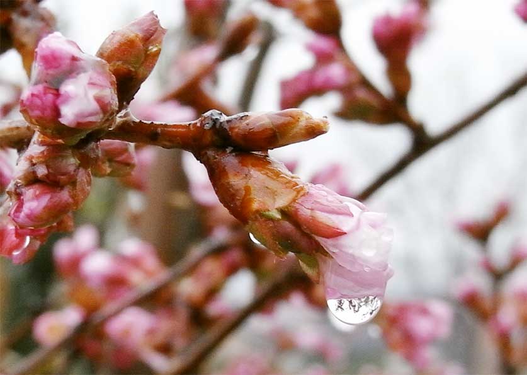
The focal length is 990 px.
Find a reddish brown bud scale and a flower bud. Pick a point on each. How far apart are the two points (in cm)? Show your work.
Reddish brown bud scale: at (250, 181), depth: about 8.2 cm
Flower bud: at (305, 222), depth: about 8.2 cm
Gap across the image: about 0.6 cm
Depth gap = 8.2 - 8.2 = 0.0 cm
Straight-line distance = sqrt(gap across the image^2 + depth gap^2) = sqrt(0.6^2 + 0.0^2) = 0.6 cm
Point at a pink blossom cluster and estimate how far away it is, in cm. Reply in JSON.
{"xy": [105, 288], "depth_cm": 22.8}
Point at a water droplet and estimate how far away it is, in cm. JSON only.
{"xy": [355, 309], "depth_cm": 8.5}
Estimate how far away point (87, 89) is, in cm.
7.6
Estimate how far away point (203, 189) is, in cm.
24.5
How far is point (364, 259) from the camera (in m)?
0.080
